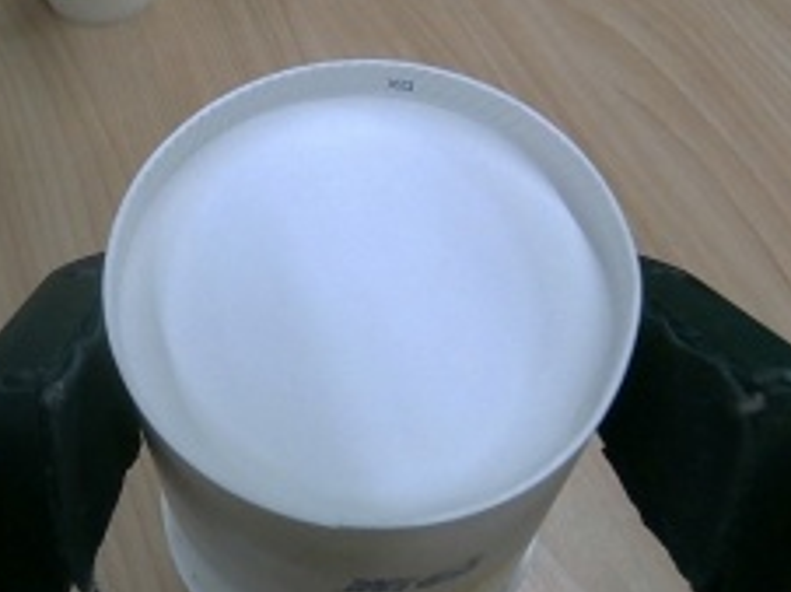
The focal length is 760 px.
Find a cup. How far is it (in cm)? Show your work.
Location: (369, 288)
Endpoints: (112, 238), (568, 470)
Size in pixels = √((568 − 112)² + (470 − 238)²) = 512 px
Real size ≈ 5.1 cm
Distance from the camera = focal length × real size ÷ size in pixels = 760 × 5.1 ÷ 512 = 7.6 cm
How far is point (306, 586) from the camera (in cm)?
7.9
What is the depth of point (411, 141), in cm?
9.0
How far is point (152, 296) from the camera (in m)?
0.081
